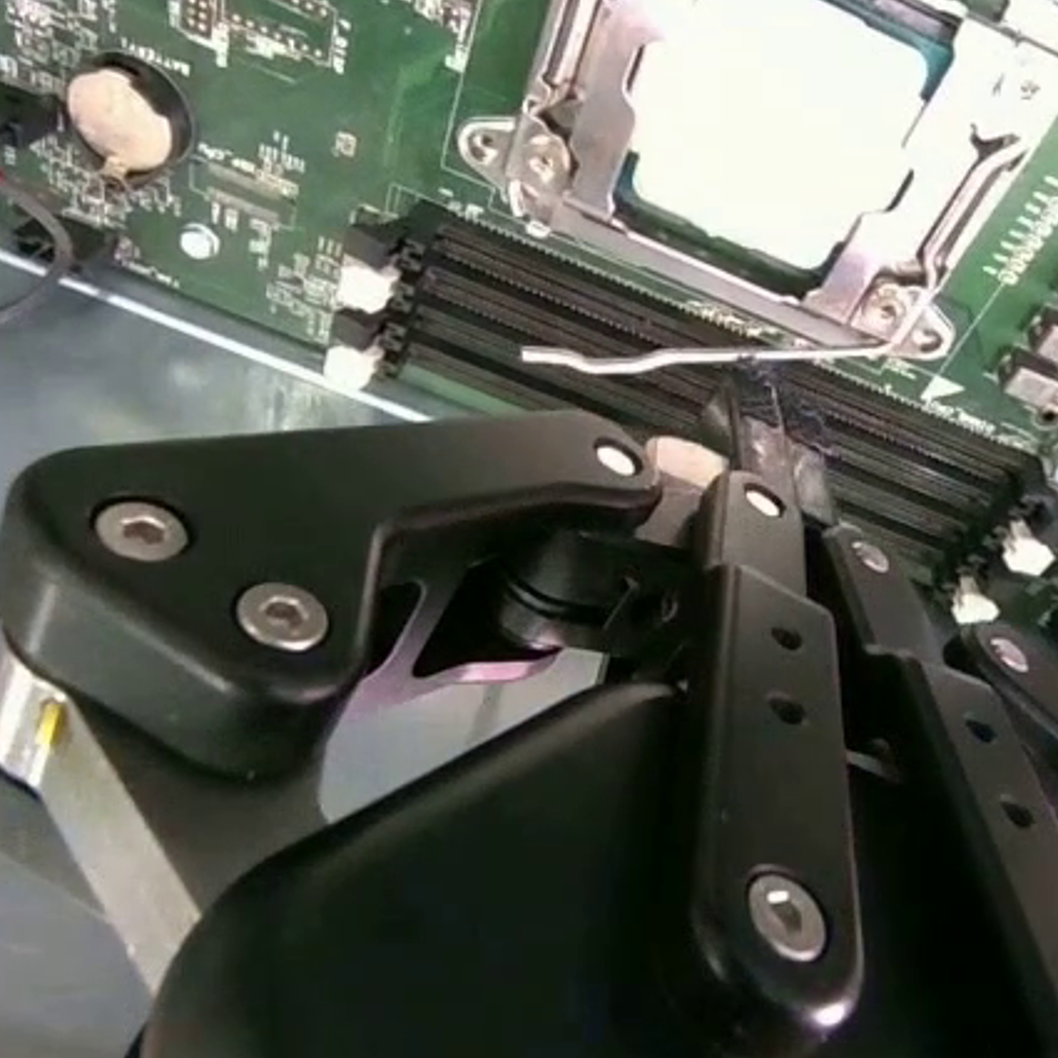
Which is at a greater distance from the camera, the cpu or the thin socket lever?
the thin socket lever
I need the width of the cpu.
4.8 centimetres
